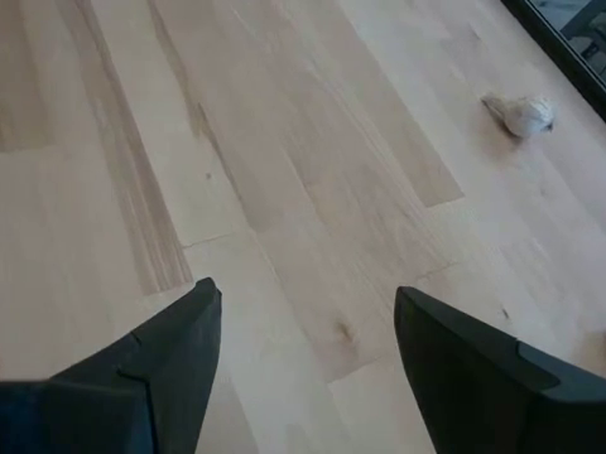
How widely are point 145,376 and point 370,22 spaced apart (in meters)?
0.436

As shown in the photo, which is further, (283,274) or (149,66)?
(149,66)

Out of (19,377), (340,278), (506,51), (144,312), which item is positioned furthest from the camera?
(506,51)

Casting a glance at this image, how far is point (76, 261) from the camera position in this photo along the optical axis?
0.645 ft

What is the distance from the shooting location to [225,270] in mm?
227

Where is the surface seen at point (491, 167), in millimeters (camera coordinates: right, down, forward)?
(167, -53, 376)

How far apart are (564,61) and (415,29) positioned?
226 millimetres

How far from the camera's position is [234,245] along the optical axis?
0.237 metres

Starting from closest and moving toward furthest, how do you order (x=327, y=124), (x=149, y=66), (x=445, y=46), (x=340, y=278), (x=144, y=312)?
(x=144, y=312) → (x=340, y=278) → (x=149, y=66) → (x=327, y=124) → (x=445, y=46)

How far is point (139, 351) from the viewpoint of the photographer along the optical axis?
65 mm

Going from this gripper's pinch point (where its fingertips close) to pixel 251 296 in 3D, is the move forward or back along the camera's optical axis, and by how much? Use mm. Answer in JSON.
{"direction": "forward", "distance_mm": 116}

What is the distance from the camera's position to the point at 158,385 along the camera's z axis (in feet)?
0.193

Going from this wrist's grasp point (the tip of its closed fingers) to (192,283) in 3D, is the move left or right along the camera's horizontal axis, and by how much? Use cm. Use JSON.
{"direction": "left", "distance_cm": 6.3}

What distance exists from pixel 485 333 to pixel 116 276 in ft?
0.581

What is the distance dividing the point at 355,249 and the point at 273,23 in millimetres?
218

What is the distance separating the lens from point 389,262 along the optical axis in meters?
0.277

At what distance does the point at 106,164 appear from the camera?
0.228 meters

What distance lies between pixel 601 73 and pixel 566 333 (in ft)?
10.020

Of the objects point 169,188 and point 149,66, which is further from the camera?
point 149,66

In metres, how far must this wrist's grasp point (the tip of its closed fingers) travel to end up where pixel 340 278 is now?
0.147

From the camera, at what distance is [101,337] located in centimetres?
18.6

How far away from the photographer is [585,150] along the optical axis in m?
0.460

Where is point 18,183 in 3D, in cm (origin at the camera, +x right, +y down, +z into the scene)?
(-14.9, -2.3, 20.3)

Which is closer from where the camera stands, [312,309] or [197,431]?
[197,431]

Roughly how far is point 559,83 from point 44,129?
0.561 metres

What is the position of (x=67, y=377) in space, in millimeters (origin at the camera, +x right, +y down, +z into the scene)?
(-34, 22, 56)

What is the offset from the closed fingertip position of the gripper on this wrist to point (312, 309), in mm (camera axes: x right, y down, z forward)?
(2, 29, 128)
